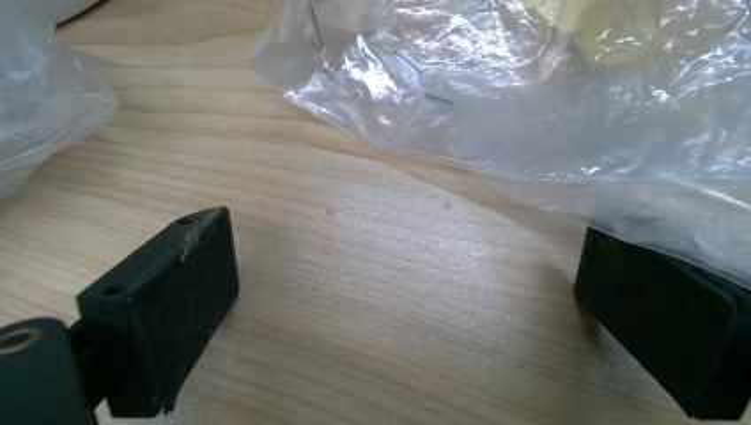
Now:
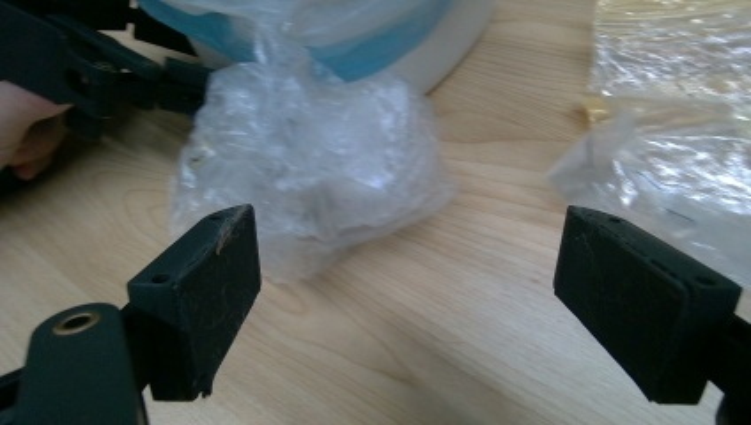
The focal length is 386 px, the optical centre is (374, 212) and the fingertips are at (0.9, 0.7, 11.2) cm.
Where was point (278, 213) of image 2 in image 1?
out of view
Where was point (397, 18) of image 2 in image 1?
out of view
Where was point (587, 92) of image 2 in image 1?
out of view
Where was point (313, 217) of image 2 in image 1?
out of view
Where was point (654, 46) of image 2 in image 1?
out of view
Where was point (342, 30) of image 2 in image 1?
out of view
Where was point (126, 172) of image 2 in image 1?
out of view
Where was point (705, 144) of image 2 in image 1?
[461, 5]
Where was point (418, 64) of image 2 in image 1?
out of view
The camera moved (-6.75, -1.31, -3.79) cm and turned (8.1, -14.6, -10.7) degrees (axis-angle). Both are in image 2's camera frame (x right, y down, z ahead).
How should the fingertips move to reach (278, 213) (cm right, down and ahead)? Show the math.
In image 1: out of view, so can't triangulate
Depth ≈ 13.0 cm
Right of the camera = (x − centre x) × depth / focal length = (278 − 374) × 13.0 / 386 = -3.2 cm
Down from the camera = (y − centre y) × depth / focal length = (213 − 212) × 13.0 / 386 = 0.0 cm
From the fingertips = (right, down, depth) − fingertips = (-3.2, 0.0, 13.0) − (0.9, 0.7, 11.2) = (-4.1, -0.7, 1.8) cm
Between the fingers? no
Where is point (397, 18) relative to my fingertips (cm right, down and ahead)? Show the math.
In image 1: out of view, so can't triangulate
Depth ≈ 15.2 cm
Right of the camera = (x − centre x) × depth / focal length = (397 − 374) × 15.2 / 386 = 0.9 cm
Down from the camera = (y − centre y) × depth / focal length = (18 − 212) × 15.2 / 386 = -7.6 cm
From the fingertips = (right, down, depth) − fingertips = (0.9, -7.6, 15.2) − (0.9, 0.7, 11.2) = (0.0, -8.3, 4.0) cm
Between the fingers? no
